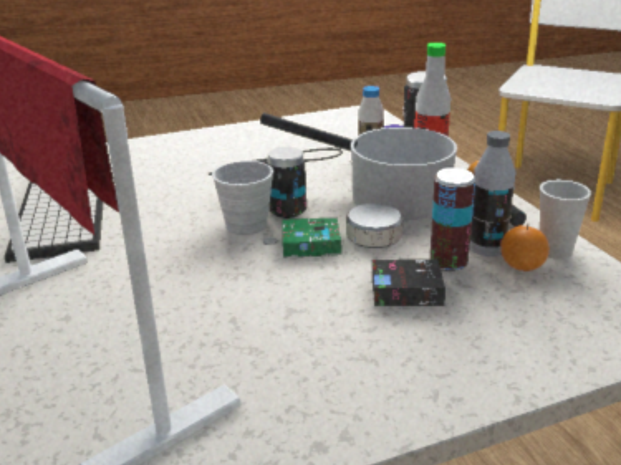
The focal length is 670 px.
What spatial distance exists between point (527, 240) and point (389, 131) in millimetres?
360

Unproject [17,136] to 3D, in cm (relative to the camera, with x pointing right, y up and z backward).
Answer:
(-30.2, 10.0, -68.4)

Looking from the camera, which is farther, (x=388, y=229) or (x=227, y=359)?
(x=388, y=229)

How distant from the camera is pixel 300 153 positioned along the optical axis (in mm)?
1035

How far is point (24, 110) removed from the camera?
0.643m

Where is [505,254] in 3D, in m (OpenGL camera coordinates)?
(0.263, -0.028, -0.897)

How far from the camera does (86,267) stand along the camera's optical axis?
949 mm

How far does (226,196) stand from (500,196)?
1.288ft

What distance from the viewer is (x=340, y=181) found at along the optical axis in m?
1.184

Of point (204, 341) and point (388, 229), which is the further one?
point (388, 229)

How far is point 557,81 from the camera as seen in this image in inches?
98.94

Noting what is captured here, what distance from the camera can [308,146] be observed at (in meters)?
1.336

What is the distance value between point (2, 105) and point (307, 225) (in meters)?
0.450

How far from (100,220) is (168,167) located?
243 millimetres

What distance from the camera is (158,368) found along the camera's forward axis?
61.7cm

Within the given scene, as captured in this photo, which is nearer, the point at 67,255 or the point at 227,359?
the point at 227,359

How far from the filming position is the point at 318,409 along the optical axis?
69.4cm

